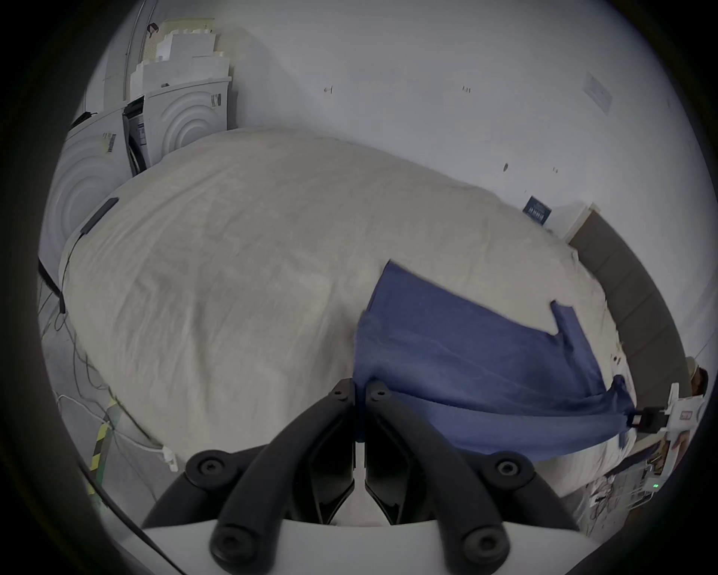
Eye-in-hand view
what depth is pixel (x=456, y=299) at
I need it in cm. Number only.
32.2
distance from camera to pixel (x=236, y=438)? I need it in cm. Number only.
15.1
Which of pixel (x=350, y=190) and pixel (x=299, y=408) is the camera farther from?
pixel (x=350, y=190)
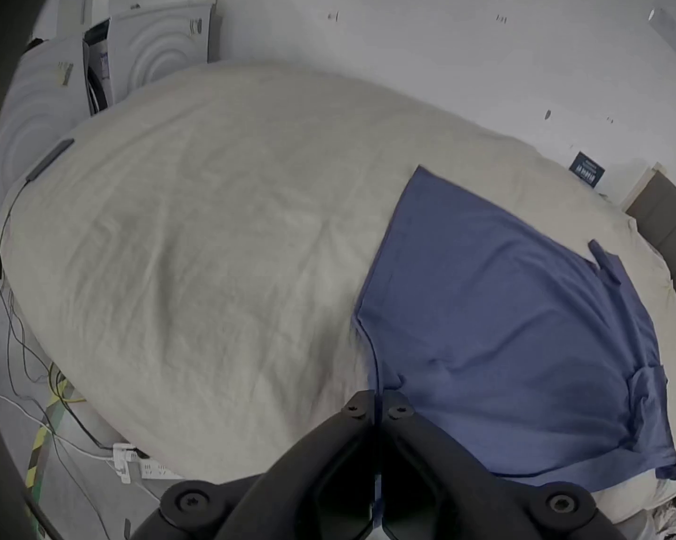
what depth is pixel (x=243, y=388) at
I need it in cm. Number only.
19.7
distance from camera to pixel (x=342, y=199)? I need it in cm. Number only.
35.7
Which of pixel (x=331, y=367) and pixel (x=418, y=262) is the camera farther from?
pixel (x=418, y=262)
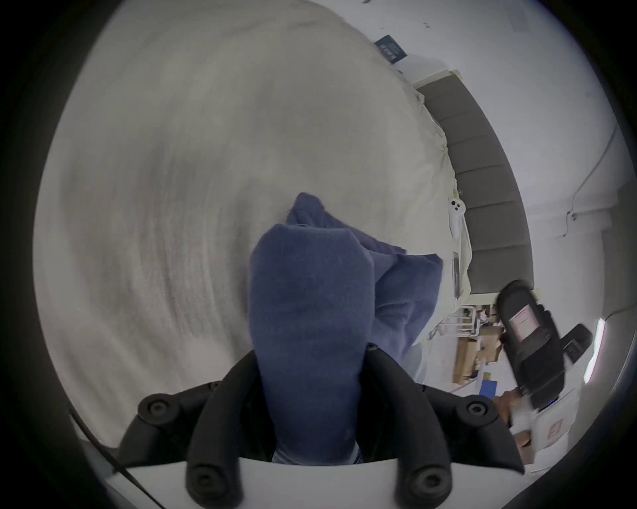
what depth is pixel (x=451, y=140) at
I need it in cm. Number only.
59.2
distance from camera to pixel (x=186, y=271)? I need it in cm. Number only.
9.5
Which of pixel (x=267, y=220) and pixel (x=471, y=201) is the camera farther from?
pixel (x=471, y=201)
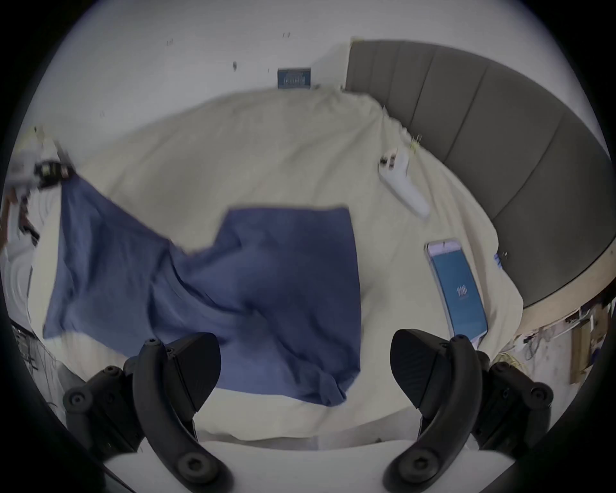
what depth is pixel (x=438, y=300) at
I need it in cm. Number only.
18.0
distance from camera to pixel (x=295, y=276)? I need it in cm. Number only.
18.0
Which of pixel (x=232, y=365) and pixel (x=409, y=225) is the camera farther from?
pixel (x=409, y=225)
